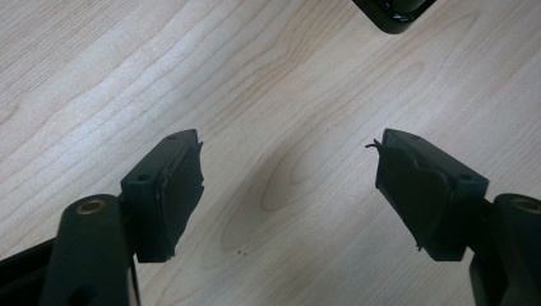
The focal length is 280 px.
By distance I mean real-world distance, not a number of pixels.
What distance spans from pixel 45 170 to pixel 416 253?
0.209 meters

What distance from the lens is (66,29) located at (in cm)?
15.1

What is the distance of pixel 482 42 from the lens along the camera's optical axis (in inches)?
6.58

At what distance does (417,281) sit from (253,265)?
3.69 inches

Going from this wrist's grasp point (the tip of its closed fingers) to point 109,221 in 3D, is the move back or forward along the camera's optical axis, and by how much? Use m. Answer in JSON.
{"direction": "back", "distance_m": 0.042}

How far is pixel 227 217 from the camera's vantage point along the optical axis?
15.1 cm

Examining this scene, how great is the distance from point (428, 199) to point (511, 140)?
133 mm

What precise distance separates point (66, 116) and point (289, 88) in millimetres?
122

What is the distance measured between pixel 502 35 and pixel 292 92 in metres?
0.135

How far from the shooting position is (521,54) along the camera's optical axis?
0.168 m

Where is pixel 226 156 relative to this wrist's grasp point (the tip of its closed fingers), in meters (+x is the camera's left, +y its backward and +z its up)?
(0.029, -0.045, -0.006)

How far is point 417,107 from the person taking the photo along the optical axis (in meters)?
0.162

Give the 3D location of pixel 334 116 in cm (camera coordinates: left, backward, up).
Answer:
(-3.7, -15.8, 2.1)

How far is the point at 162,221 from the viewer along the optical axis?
74mm

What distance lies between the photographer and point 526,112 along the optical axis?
0.166 m

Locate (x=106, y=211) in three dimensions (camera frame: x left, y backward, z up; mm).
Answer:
(41, -69, -15)

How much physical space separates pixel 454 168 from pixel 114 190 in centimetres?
15.4

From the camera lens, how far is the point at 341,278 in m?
0.153

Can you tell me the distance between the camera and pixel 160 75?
0.153 metres

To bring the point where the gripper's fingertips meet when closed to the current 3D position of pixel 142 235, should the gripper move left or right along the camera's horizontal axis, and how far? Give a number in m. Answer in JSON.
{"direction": "left", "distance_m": 0.039}

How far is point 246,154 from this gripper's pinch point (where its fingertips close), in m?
0.050

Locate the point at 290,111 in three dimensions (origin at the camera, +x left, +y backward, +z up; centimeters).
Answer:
(-1.1, -15.7, 2.4)
